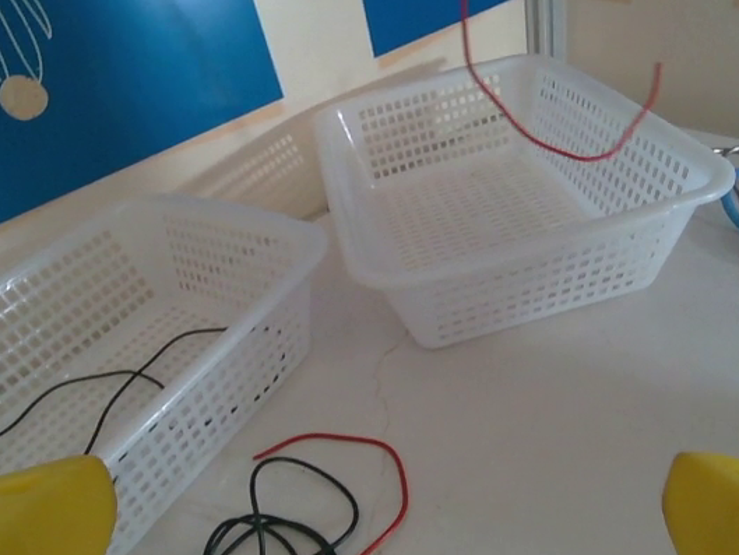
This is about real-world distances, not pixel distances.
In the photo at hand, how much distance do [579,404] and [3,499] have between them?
13.57 inches

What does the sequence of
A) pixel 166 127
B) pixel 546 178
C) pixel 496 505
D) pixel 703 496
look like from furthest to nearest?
pixel 546 178, pixel 166 127, pixel 496 505, pixel 703 496

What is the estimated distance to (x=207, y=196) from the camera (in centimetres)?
59.1

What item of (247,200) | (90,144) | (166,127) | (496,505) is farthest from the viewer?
(247,200)

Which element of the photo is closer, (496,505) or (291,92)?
(496,505)

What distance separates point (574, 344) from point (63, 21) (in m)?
0.49

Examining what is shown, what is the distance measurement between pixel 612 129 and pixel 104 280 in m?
0.47

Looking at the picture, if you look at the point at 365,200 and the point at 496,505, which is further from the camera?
the point at 365,200

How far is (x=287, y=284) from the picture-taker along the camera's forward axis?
35.9 cm

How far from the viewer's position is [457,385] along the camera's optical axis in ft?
1.30

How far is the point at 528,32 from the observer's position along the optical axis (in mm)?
761

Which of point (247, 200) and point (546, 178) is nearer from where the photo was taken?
point (546, 178)

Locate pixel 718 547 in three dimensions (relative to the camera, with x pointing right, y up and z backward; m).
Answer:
(0.051, -0.040, -0.079)

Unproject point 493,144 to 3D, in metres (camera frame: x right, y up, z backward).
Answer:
(0.145, 0.154, -0.636)

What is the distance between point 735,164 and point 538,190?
0.601 feet

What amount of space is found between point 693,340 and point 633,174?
0.473ft

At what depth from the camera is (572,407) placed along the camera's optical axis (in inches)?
14.15

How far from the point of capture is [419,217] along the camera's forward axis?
569 mm

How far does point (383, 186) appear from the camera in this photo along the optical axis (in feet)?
2.07

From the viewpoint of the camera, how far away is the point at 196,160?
569 millimetres

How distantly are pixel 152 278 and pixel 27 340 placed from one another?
0.393ft

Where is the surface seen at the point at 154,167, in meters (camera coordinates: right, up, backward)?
(-0.213, 0.109, -0.546)

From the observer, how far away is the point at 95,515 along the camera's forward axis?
0.297 feet
